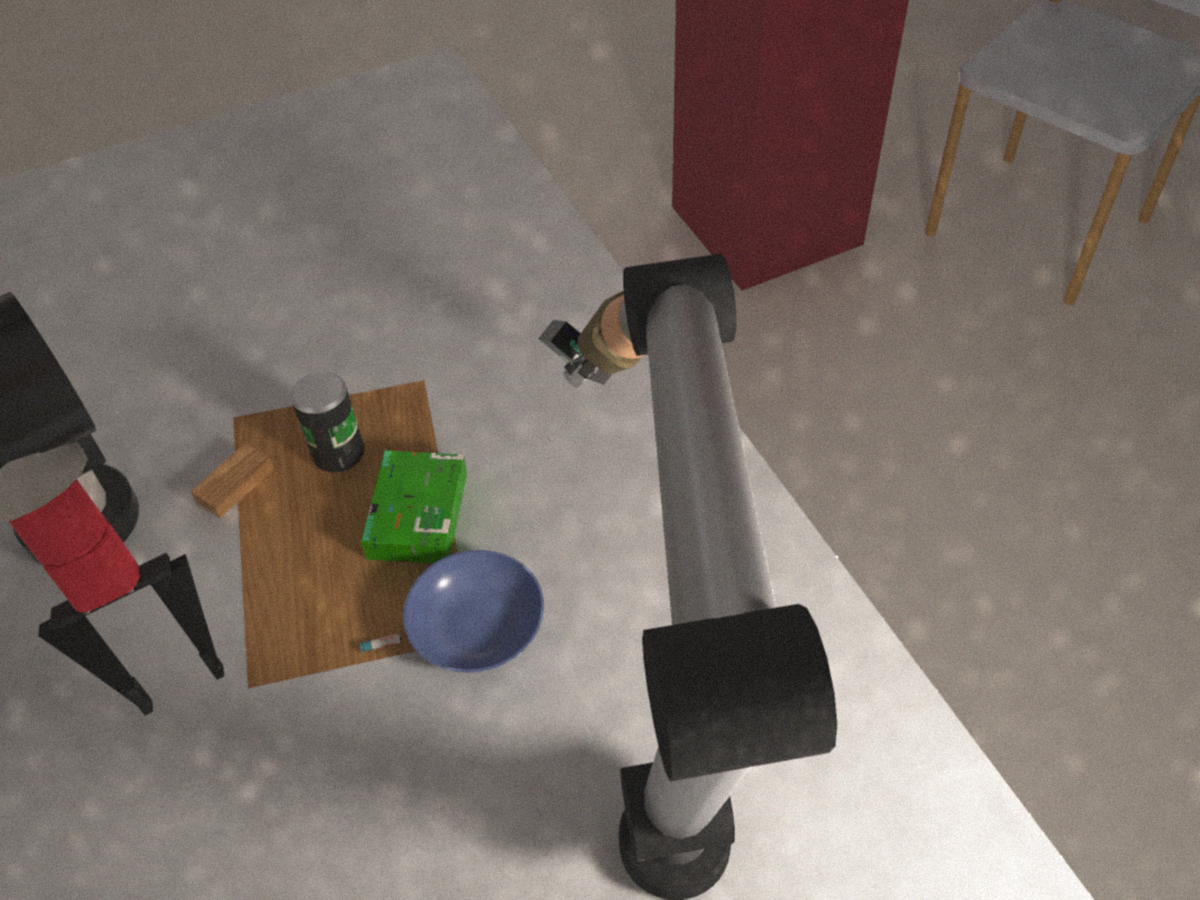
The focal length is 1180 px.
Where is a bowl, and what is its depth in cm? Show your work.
Location: (473, 611)
Endpoints: (403, 611), (543, 611)
Apparent size = 543 - 403 = 140 px
True size ~ 15.5 cm
Distance from the camera = focal length * true size / apparent size = 1180 * 15.5 / 140 = 130.6 cm
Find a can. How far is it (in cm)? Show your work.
Location: (328, 421)
Endpoints: (311, 373), (344, 470)
Apparent size = sqrt((344 - 311)**2 + (470 - 373)**2) = 102 px
True size ~ 12.9 cm
Distance from the camera = focal length * true size / apparent size = 1180 * 12.9 / 102 = 149.2 cm
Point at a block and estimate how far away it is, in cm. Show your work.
Location: (232, 480)
Endpoints: (203, 506), (261, 453)
Apparent size = sqrt((261 - 203)**2 + (506 - 453)**2) = 79 px
True size ~ 9.6 cm
Distance from the camera = focal length * true size / apparent size = 1180 * 9.6 / 79 = 143.4 cm
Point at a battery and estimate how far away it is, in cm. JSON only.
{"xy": [380, 642], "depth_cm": 130.9}
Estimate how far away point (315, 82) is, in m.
3.466
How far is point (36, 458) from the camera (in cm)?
77.5
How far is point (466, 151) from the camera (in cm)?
187.1
